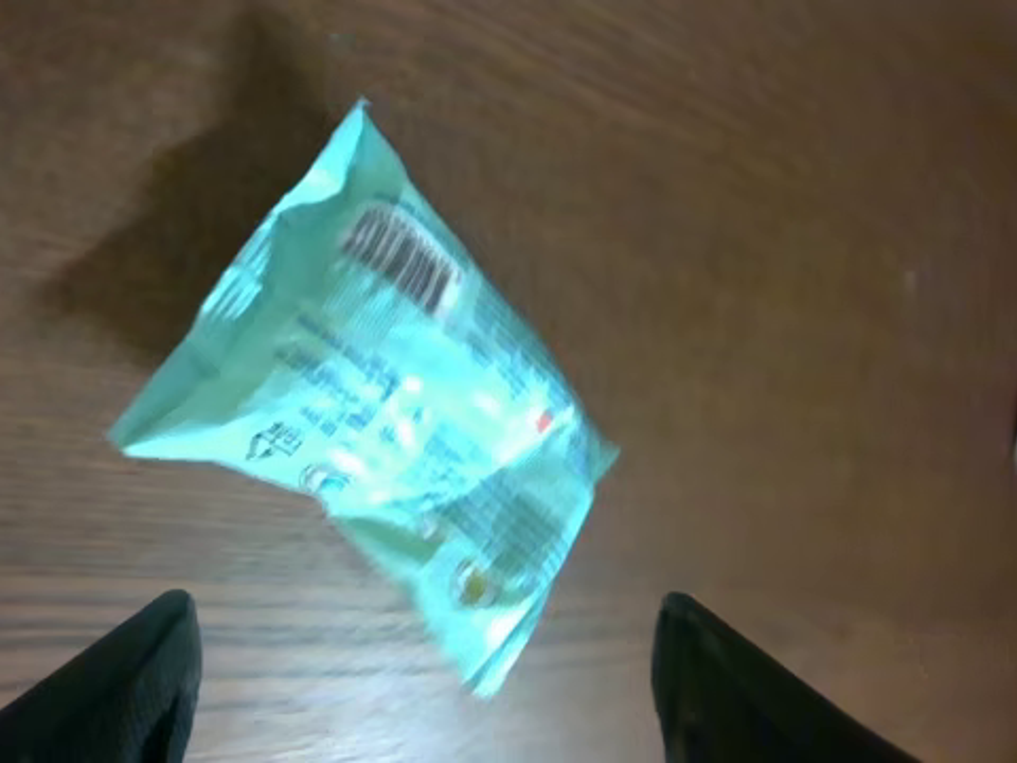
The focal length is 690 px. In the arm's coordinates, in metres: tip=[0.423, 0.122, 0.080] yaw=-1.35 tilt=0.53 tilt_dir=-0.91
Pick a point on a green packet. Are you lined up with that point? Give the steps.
Green packet: at (361, 382)
Going straight down, the gripper lands at: (284, 488)
Error right in the image ≈ 0.014 m
Error up in the image ≈ 0.023 m
Image right, in the arm's axes = (cos(yaw), sin(yaw)) = (cos(-1.35), sin(-1.35)) = (0.219, -0.976)
Image up, in the arm's axes = (-sin(yaw), cos(yaw)) = (0.976, 0.219)
Move = error right * image right + error up * image up = 0.014 * (0.219, -0.976) + 0.023 * (0.976, 0.219) = (0.026, -0.009) m
Goal = tip + move = (0.423, 0.122) + (0.026, -0.009) = (0.449, 0.113) m
Distance to move = sqrt(0.026^2 + (-0.009)^2) = 0.028 m
Lined up (within 0.02 m)? 0.028 >= 0.02, so no
